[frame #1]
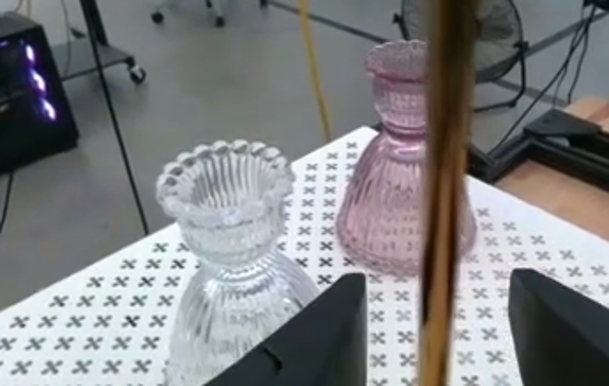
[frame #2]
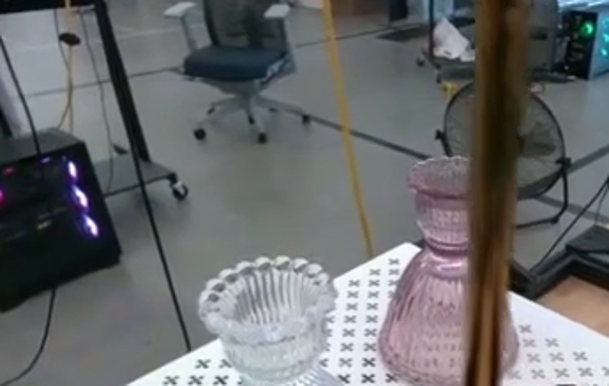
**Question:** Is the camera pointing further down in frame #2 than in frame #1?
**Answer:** No

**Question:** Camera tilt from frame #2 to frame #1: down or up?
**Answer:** Down

